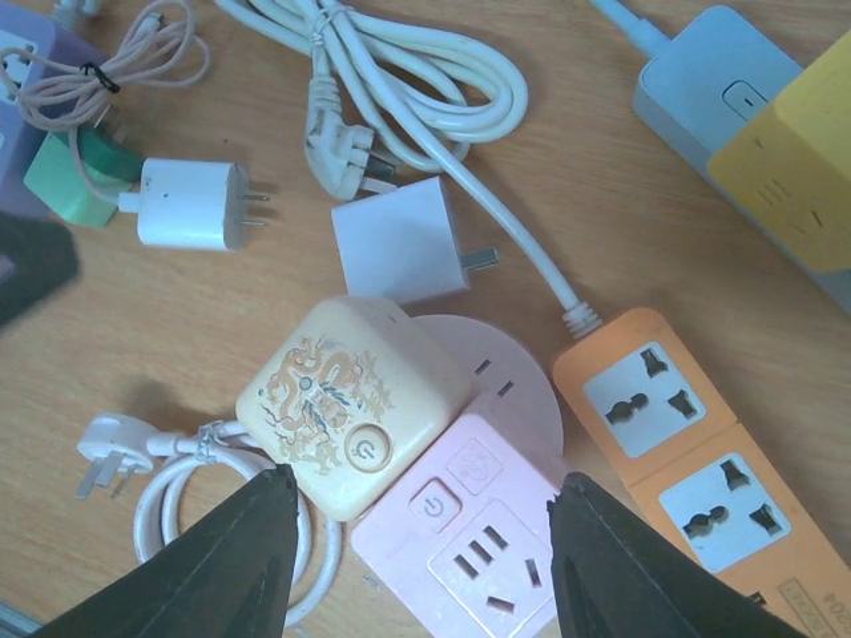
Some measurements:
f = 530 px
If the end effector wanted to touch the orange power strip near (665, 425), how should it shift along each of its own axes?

Right by 3.6 inches, down by 2.0 inches, forward by 3.5 inches

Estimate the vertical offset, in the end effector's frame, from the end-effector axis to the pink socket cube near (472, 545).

Down by 2.2 inches

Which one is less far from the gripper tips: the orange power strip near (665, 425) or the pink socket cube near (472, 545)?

The pink socket cube

